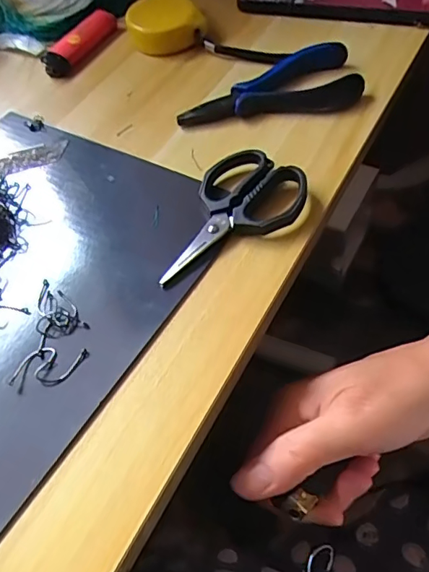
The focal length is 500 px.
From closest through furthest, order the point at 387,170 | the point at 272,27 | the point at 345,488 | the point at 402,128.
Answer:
the point at 345,488 → the point at 272,27 → the point at 402,128 → the point at 387,170

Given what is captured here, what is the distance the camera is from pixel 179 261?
264 mm

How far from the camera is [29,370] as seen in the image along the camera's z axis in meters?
0.239

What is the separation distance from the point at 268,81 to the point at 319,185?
0.089 meters

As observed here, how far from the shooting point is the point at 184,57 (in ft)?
1.271

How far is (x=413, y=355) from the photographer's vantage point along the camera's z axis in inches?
10.05

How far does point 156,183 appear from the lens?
0.308m

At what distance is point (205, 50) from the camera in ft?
1.261

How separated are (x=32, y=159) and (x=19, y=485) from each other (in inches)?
8.25

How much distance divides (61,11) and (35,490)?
0.396m

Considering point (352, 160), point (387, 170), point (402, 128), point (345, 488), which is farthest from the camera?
point (387, 170)

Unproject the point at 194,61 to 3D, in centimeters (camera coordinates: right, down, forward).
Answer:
(-1.5, -16.9, 38.6)

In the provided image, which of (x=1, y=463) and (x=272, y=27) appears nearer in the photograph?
(x=1, y=463)

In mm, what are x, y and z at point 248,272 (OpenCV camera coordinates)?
(18, -7, 266)

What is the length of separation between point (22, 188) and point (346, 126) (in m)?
0.210

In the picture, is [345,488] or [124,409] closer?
[124,409]

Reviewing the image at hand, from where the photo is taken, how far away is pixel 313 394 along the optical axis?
253 millimetres

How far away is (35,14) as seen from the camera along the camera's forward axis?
443mm

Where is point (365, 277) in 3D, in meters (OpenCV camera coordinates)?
(0.362, -0.020, 1.201)

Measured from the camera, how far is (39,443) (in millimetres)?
220

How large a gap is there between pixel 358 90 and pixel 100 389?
0.253 meters

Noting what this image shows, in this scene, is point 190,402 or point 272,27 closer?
point 190,402

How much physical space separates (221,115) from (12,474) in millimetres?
245
